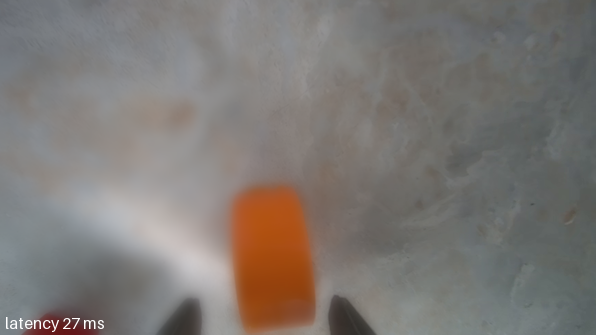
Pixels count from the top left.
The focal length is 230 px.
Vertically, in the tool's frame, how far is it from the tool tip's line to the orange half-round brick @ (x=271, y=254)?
up: 1.5 cm
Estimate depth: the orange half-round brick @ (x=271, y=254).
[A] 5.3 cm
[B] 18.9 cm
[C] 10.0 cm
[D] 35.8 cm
[C] 10.0 cm
